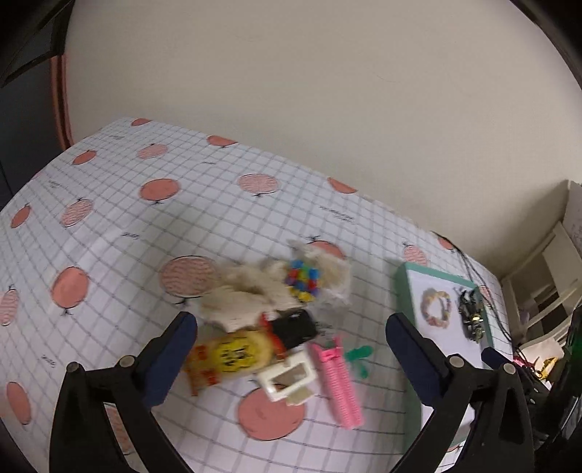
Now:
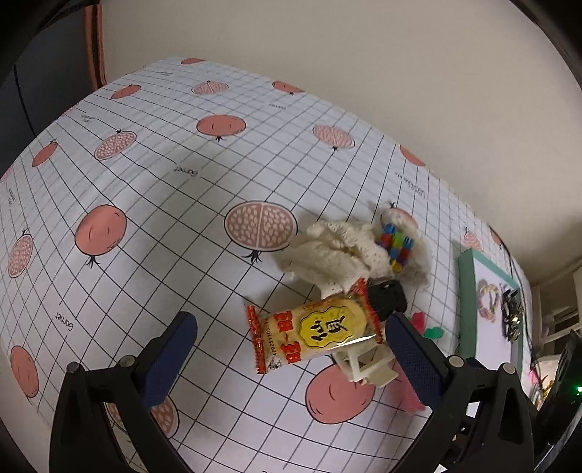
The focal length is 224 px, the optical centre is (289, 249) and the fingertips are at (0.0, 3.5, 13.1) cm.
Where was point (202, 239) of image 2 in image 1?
[143, 292]
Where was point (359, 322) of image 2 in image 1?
[262, 349]
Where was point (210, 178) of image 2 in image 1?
[149, 240]
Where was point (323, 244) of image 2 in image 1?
[232, 287]
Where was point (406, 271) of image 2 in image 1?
[323, 299]
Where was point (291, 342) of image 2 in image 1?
[208, 368]
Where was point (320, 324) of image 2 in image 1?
[228, 353]
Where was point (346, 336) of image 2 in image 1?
[251, 361]
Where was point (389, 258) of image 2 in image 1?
[297, 291]
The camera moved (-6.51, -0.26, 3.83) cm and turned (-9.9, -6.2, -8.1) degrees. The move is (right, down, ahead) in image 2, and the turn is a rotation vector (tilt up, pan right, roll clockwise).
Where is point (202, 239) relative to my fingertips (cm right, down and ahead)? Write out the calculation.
Same point in image 1: (143, 292)
Lens distortion: too large to triangulate
Depth: about 19.9 cm
Right of the camera: about -8.2 cm
Down from the camera: about -0.9 cm
Offset = (right, down, depth) - fingertips = (-8.2, -0.9, 19.9) - (0.0, 3.5, 13.1) = (-8.2, -4.4, 6.8) cm
Between the fingers? no
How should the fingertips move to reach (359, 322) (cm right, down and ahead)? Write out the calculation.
Same point in image 1: (262, 349)
Lens distortion: too large to triangulate
Depth: about 15.5 cm
Right of the camera: about 5.2 cm
Down from the camera: about 5.5 cm
Offset = (right, down, depth) - fingertips = (5.2, 5.5, 15.5) - (0.0, 3.5, 13.1) = (5.2, 2.0, 2.4) cm
Between the fingers? no
